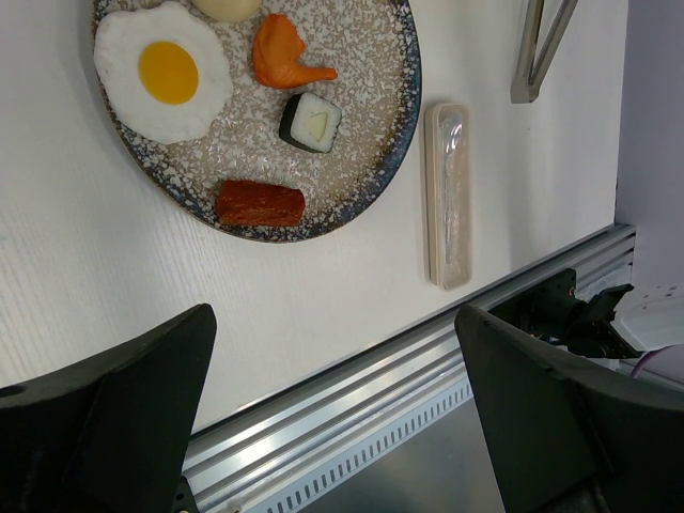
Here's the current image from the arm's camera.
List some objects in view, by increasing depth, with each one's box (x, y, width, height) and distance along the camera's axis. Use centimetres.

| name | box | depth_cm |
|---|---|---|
| fried egg | [94, 1, 139, 143] | 27.6 |
| orange chicken drumstick | [252, 14, 86, 75] | 30.9 |
| brown meat piece | [216, 181, 90, 46] | 32.3 |
| sushi roll | [279, 92, 63, 61] | 33.3 |
| speckled round plate | [102, 0, 319, 243] | 37.4 |
| grey metal bracket | [511, 0, 67, 104] | 49.9 |

